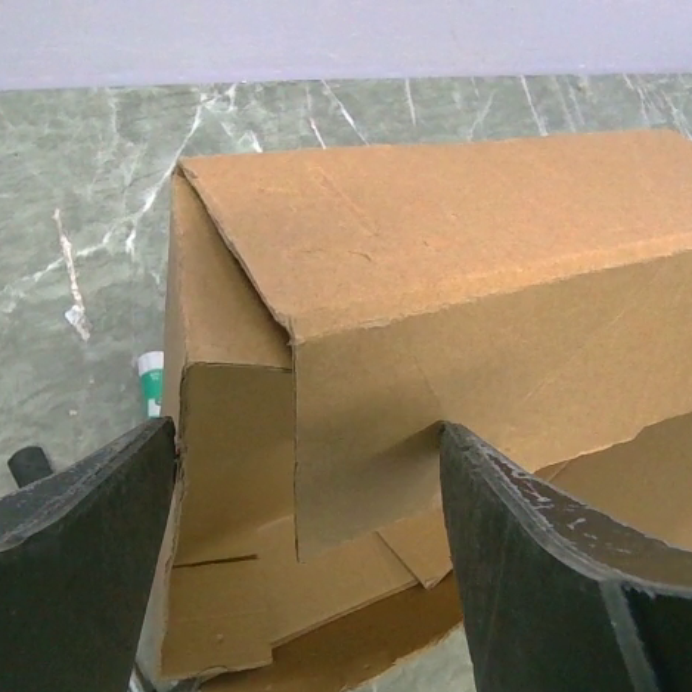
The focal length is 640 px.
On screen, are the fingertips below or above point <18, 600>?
above
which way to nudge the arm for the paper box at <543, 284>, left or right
right
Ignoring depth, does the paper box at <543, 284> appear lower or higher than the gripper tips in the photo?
higher
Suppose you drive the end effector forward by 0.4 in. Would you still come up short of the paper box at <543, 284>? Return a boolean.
true
